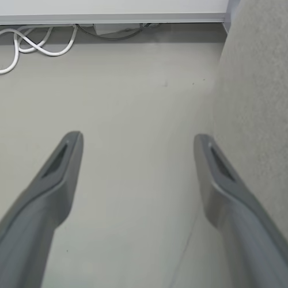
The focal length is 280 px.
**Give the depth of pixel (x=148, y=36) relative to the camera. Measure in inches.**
25 in.

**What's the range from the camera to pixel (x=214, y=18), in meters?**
0.55 m.

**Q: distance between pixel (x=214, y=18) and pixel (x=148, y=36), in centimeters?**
15 cm.

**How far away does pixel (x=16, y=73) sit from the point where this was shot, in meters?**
0.55 m.

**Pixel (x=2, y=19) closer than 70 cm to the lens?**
Yes.

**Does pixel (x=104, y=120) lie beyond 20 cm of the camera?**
Yes.

